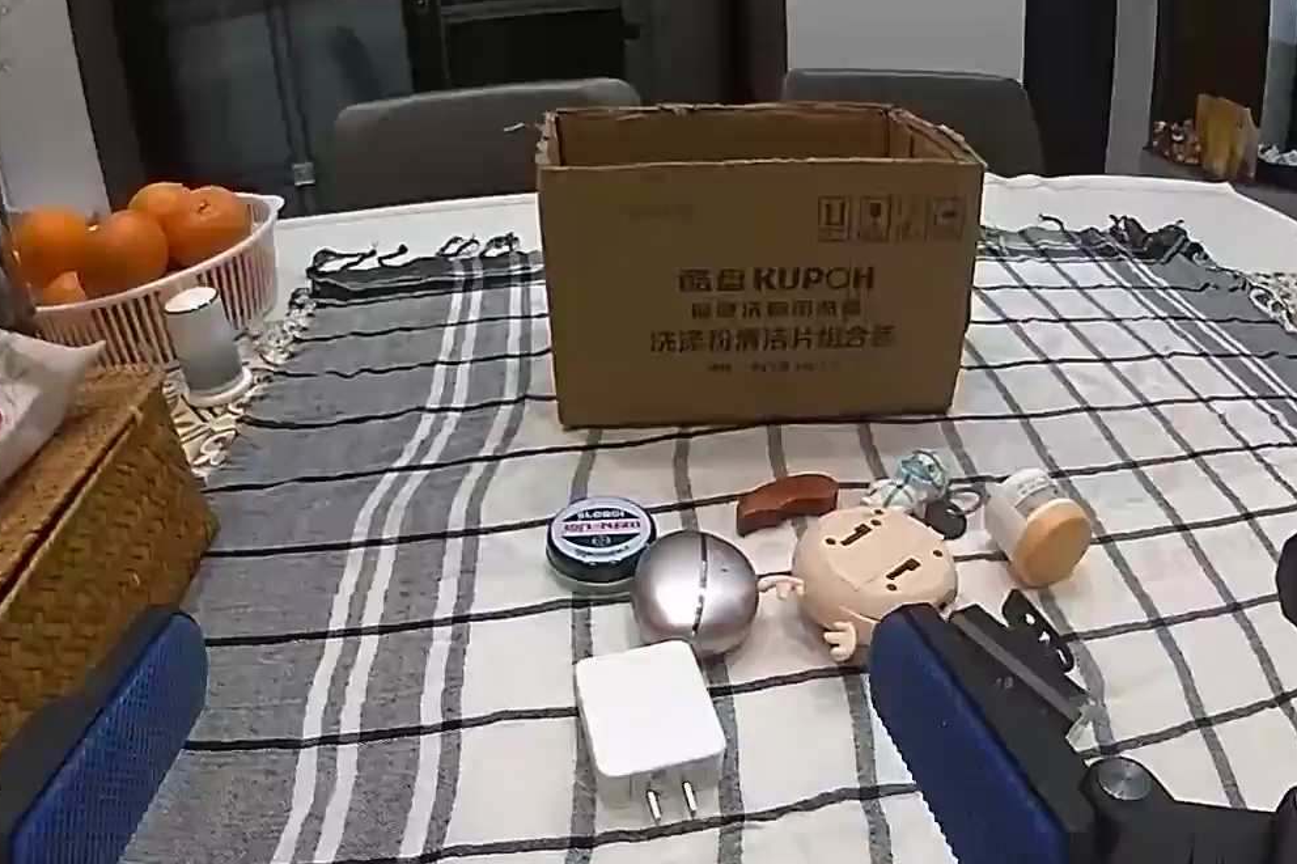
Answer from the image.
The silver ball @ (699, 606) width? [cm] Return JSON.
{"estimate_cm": 5.1}
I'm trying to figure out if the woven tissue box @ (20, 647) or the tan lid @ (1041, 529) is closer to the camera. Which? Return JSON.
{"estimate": "woven tissue box"}
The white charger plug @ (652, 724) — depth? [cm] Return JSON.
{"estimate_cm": 25.4}
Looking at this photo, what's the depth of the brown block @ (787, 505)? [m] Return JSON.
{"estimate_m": 0.365}
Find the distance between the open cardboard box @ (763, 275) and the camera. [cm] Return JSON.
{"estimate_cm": 38.9}
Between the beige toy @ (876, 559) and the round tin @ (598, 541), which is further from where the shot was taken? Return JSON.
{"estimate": "round tin"}
